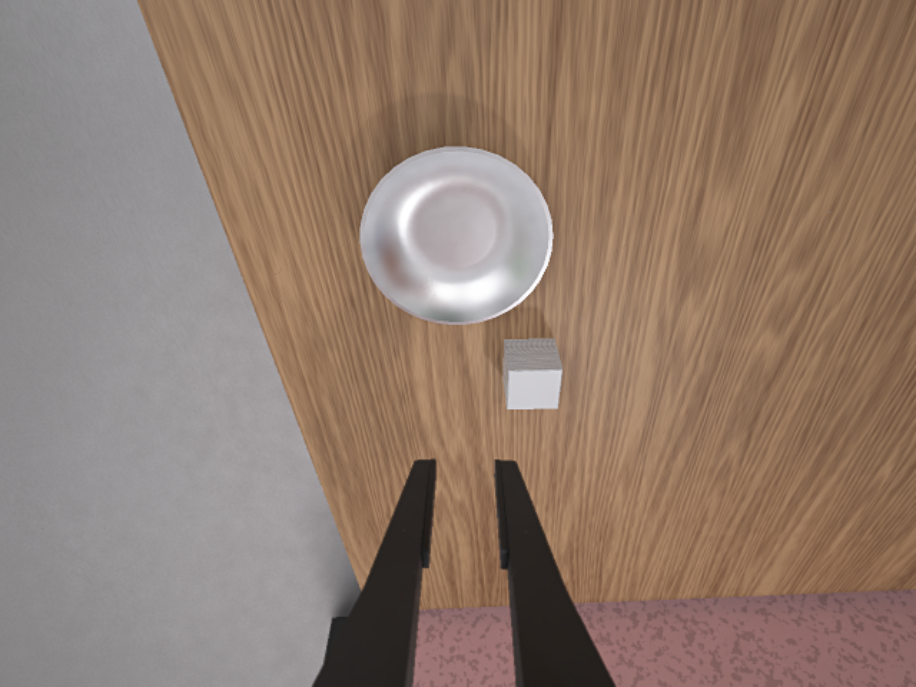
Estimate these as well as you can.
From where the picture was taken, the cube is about 417 millimeters away.
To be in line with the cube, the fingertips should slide 56 millimeters right.
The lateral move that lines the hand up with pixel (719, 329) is 230 millimeters right.
